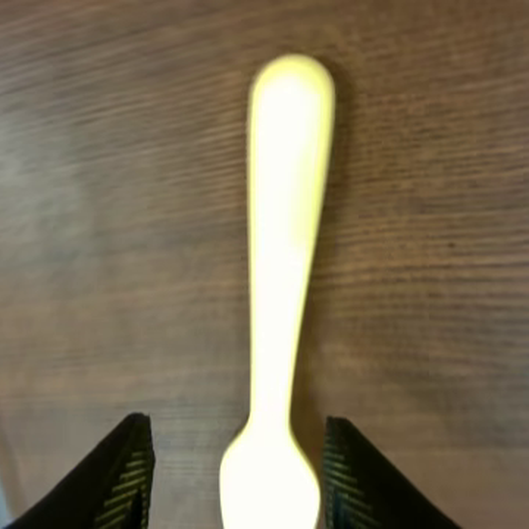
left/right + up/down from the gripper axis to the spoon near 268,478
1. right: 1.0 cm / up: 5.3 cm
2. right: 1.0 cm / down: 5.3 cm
2

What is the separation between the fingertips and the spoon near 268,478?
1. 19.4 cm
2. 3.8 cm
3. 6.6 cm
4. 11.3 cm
3

